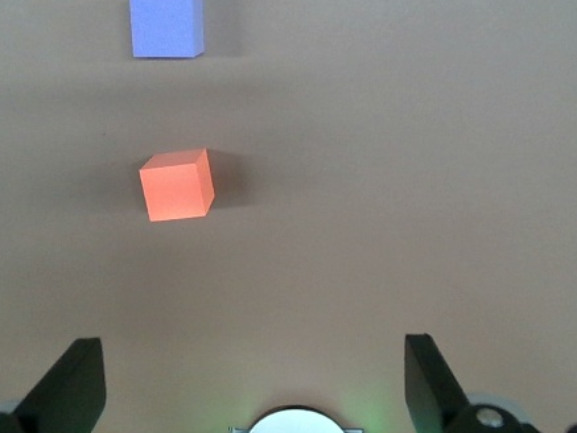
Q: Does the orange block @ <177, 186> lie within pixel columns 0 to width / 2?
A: yes
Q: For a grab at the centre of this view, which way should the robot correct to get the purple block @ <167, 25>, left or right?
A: left
